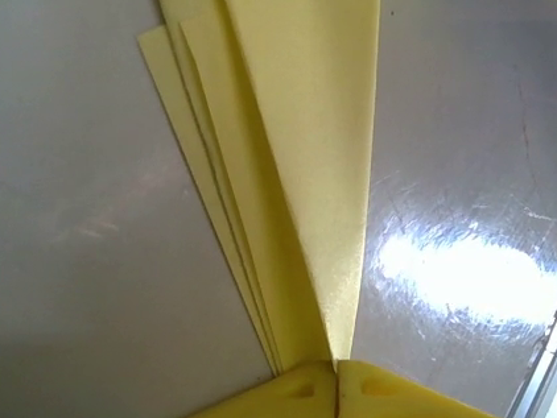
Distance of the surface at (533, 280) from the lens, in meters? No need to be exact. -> Roughly 0.20 m.
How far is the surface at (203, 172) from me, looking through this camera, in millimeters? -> Roughly 68 mm.
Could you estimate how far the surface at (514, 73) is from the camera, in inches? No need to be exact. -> Roughly 5 in.
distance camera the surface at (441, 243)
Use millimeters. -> Roughly 127 mm.
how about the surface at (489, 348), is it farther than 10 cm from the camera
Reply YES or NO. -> YES.
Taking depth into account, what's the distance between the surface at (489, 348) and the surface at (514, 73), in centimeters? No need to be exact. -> Roughly 9 cm.
